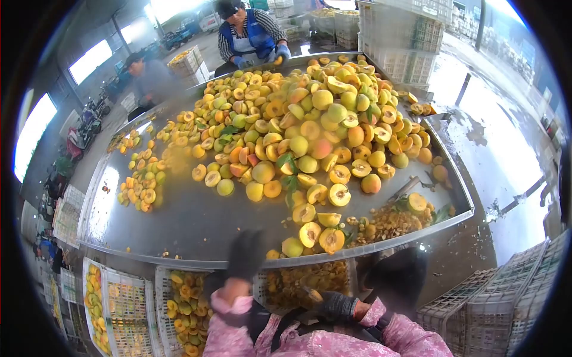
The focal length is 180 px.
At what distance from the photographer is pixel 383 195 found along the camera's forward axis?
50.6 centimetres

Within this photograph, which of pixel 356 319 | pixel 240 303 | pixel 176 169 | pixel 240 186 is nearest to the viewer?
pixel 240 303

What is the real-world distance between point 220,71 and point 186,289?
55.10 inches

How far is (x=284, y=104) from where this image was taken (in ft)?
1.971

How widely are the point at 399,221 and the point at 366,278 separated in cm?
43.0

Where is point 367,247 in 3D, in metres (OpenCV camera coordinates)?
(0.171, 0.152, 0.384)

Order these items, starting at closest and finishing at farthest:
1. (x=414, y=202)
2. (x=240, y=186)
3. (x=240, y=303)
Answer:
(x=240, y=303) < (x=414, y=202) < (x=240, y=186)

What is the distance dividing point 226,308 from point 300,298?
0.381m

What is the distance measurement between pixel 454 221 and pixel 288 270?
1.987ft

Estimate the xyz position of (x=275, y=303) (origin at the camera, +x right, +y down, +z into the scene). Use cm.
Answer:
(-7.4, 47.8, 61.0)

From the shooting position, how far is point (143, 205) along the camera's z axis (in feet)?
1.943

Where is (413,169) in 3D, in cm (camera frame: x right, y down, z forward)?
(40.8, -4.3, 52.9)

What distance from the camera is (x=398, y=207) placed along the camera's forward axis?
439 millimetres

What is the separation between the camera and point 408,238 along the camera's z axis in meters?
0.372

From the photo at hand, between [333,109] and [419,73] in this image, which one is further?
[419,73]

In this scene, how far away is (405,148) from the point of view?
529 millimetres

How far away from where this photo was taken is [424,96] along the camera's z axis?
0.739m

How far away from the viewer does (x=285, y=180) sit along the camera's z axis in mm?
519

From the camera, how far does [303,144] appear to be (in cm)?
51.1

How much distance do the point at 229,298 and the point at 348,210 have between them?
14.88 inches

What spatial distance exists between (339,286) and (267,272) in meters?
0.301

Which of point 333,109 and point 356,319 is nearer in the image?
point 356,319
